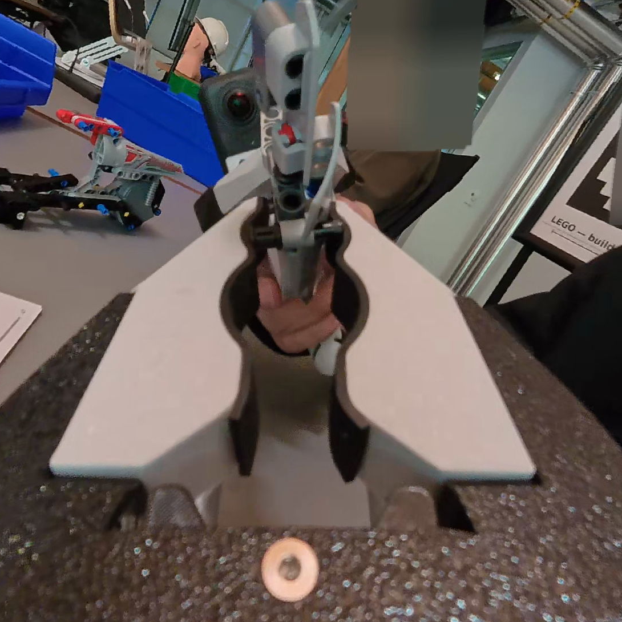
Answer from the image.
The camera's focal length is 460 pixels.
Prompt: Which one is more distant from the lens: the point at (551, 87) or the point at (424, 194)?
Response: The point at (551, 87)

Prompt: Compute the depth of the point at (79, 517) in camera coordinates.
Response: 0.06m

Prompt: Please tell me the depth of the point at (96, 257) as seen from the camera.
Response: 0.35m

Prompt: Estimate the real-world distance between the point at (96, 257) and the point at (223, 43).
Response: 2.76m

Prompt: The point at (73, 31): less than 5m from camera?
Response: Yes

